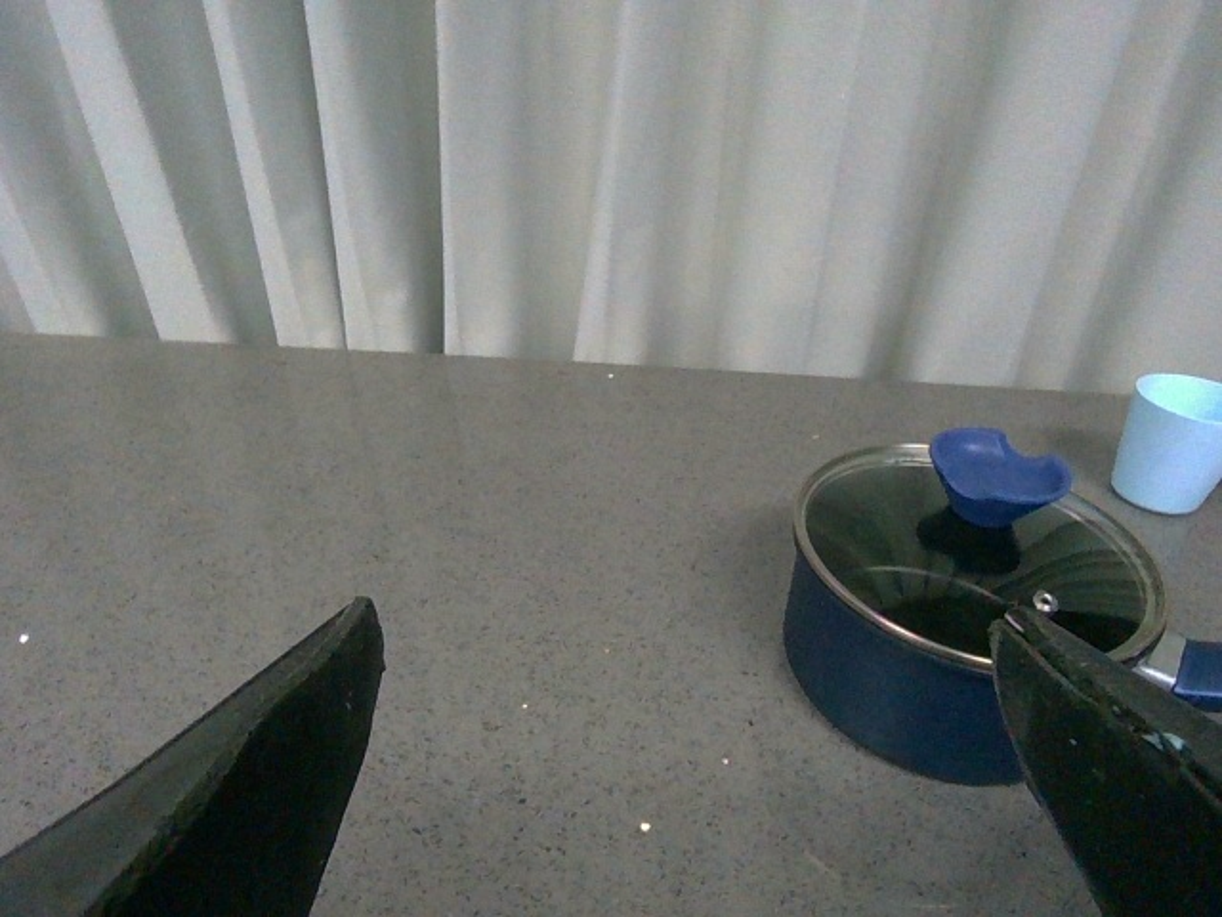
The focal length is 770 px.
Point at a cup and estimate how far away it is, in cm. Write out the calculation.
Pixel: (1169, 457)
Edge pixels: (1166, 375), (1166, 512)
Apparent size = 512 - 375 = 137 px
Physical size: about 10.2 cm
Depth = focal length * physical size / apparent size = 770 * 10.2 / 137 = 57.3 cm
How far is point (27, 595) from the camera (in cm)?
45.7
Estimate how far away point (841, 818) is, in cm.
34.0
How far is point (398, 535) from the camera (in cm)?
51.0
